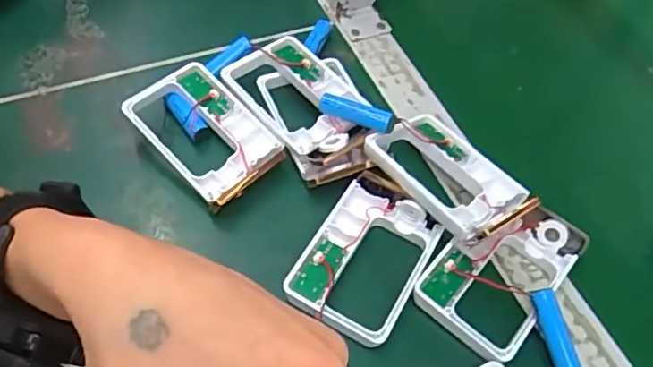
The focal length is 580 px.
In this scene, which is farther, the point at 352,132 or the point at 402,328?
the point at 352,132

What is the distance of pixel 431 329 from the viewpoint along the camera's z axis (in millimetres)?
345

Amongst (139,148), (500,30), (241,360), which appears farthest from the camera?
(500,30)

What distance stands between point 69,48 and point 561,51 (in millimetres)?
676

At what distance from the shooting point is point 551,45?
2.802ft

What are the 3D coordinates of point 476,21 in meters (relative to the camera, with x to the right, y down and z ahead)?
(0.236, -0.256, 0.908)

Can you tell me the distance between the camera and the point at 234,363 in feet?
0.588

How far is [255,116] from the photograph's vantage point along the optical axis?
407 mm

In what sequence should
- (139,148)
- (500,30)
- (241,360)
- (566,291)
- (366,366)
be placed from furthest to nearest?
(500,30) → (139,148) → (566,291) → (366,366) → (241,360)

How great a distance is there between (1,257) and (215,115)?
200 mm

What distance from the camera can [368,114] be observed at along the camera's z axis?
38.3 cm

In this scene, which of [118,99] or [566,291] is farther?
[118,99]

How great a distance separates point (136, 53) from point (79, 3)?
0.261 feet

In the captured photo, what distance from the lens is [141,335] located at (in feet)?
0.594

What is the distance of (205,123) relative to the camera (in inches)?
16.04

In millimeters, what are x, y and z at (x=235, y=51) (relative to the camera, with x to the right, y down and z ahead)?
(-67, -97, 426)

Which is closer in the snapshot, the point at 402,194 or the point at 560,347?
the point at 560,347

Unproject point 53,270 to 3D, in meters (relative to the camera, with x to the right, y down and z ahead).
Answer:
(-0.097, 0.031, 0.205)

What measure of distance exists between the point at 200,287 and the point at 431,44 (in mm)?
852

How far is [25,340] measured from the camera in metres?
0.236

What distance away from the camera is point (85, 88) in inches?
16.93

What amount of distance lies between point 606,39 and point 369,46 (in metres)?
0.437

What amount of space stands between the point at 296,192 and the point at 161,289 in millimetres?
206
